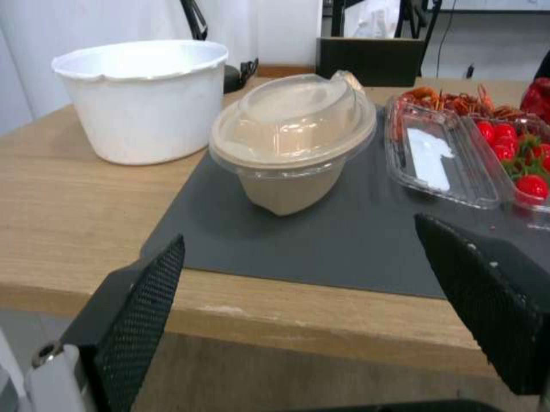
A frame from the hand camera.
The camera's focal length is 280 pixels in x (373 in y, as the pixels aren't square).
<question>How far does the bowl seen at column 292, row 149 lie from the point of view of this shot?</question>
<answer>roughly 0.232 meters</answer>
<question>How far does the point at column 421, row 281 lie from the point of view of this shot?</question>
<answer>roughly 0.217 meters</answer>
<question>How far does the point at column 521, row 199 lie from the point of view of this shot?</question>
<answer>roughly 0.253 meters</answer>
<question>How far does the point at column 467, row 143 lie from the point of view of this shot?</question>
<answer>roughly 0.348 meters</answer>
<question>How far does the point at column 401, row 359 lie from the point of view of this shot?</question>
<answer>roughly 0.187 meters</answer>
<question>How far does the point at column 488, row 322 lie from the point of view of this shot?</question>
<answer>roughly 0.076 meters</answer>
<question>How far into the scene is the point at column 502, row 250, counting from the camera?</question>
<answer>roughly 0.078 meters</answer>
